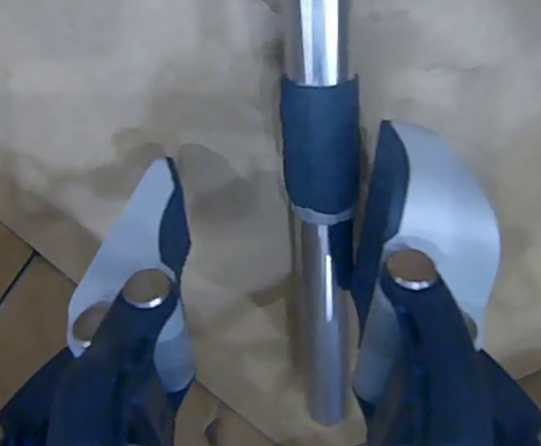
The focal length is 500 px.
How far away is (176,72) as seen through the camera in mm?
123

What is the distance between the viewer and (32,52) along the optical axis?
12.2 centimetres

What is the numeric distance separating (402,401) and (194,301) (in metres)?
0.103

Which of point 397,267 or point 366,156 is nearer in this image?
point 397,267

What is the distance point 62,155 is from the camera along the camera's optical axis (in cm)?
14.0

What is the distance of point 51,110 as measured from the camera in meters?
0.132

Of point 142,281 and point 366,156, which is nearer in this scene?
point 142,281

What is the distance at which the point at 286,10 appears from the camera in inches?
4.11

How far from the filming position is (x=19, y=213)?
150 millimetres

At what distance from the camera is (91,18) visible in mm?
116

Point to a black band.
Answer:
(320, 147)

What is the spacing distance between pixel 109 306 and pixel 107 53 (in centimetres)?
6.5

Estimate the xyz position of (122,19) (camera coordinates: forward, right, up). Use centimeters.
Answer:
(11.6, -3.6, 4.7)

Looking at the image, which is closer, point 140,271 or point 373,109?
point 140,271

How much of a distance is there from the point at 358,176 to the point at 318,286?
33mm

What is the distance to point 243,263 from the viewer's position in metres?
0.158

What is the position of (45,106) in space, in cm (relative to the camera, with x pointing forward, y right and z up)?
(13.1, -6.0, 2.9)

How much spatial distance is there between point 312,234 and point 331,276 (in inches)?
0.55
